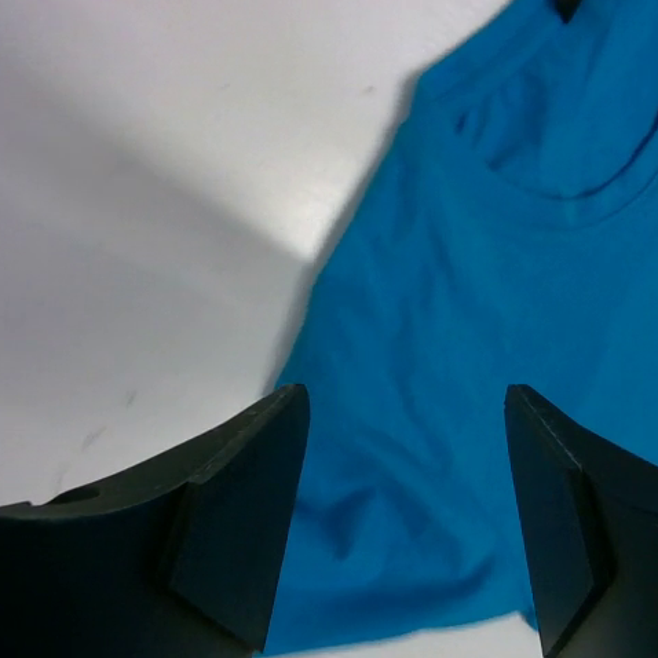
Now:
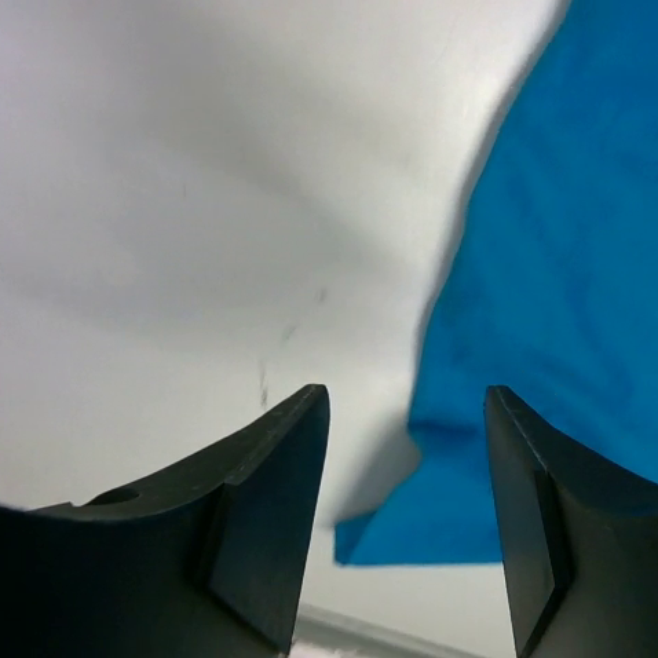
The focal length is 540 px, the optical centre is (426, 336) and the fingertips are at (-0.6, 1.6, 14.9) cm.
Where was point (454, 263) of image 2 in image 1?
[293, 351]
